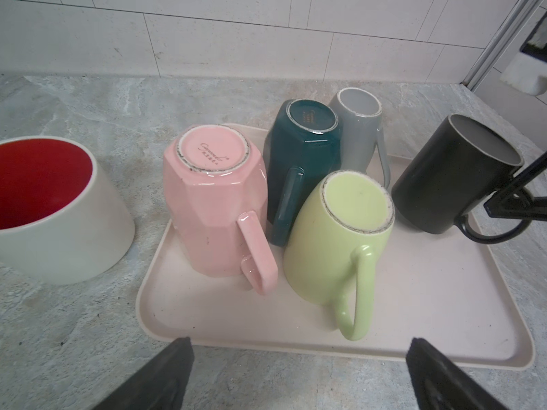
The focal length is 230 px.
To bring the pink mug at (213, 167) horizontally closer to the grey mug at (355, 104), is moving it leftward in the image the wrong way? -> yes
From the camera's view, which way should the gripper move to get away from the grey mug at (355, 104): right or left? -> left
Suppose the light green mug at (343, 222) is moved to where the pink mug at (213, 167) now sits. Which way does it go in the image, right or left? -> left
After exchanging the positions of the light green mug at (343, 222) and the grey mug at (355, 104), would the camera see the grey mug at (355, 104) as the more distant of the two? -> no
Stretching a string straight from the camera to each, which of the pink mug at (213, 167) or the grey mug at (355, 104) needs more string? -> the grey mug
